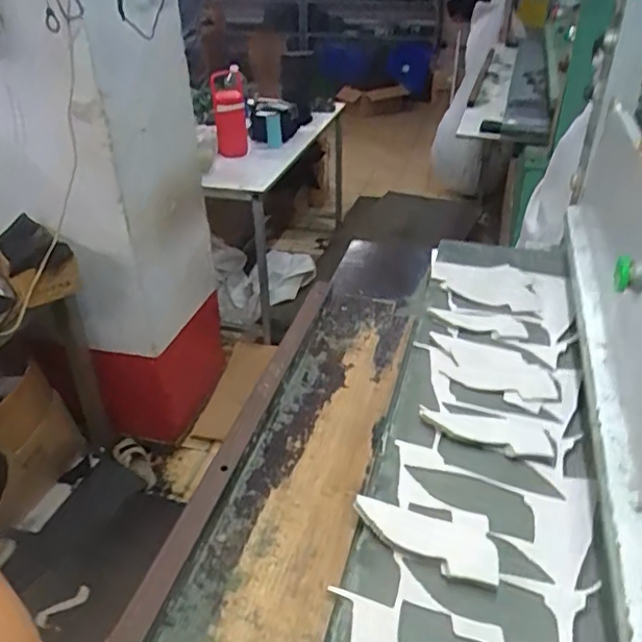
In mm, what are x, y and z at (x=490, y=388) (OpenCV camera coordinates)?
(233, 93, 816)

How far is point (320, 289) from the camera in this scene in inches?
40.49

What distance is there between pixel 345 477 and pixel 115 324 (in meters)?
1.499

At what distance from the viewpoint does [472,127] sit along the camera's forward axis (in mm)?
2523

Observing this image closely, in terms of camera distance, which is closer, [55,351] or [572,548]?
[572,548]

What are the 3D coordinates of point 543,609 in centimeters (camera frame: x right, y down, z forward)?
(20.8, 27.0, 55.4)

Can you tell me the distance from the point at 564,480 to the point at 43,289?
1.459 metres

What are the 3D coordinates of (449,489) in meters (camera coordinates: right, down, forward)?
(0.146, 0.191, 0.671)

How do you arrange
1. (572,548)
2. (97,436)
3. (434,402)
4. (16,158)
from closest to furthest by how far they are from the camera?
(572,548), (434,402), (16,158), (97,436)

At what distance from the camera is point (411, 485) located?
671 mm

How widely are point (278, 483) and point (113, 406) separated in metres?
1.633

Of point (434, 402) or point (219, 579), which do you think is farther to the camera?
point (434, 402)

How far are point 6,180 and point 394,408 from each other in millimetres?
1462

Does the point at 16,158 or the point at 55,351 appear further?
the point at 55,351

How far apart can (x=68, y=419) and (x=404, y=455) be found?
1.758 meters

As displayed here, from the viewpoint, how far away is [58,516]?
203.6cm

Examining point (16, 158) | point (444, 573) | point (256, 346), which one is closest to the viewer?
point (444, 573)

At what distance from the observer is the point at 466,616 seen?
54.5 centimetres

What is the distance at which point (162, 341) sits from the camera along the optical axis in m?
1.948

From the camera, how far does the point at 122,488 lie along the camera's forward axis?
2071 mm

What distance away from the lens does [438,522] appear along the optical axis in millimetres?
627

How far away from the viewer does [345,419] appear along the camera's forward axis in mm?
777

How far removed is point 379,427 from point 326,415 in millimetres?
72
